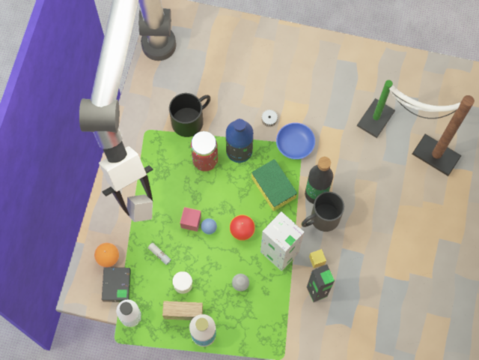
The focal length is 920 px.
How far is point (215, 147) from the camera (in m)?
2.276
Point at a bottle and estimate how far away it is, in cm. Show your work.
Location: (203, 330)
Endpoints: (190, 330), (215, 330)
Apparent size = 215 - 190 = 25 px
Physical size ≈ 5.8 cm
Distance = focal length · physical size / apparent size = 920 · 5.8 / 25 = 213.4 cm
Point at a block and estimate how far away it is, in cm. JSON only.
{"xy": [317, 258], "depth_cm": 227.2}
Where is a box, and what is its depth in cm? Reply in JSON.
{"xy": [320, 283], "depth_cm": 210.6}
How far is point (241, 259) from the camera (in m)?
2.309
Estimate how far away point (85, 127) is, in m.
1.994
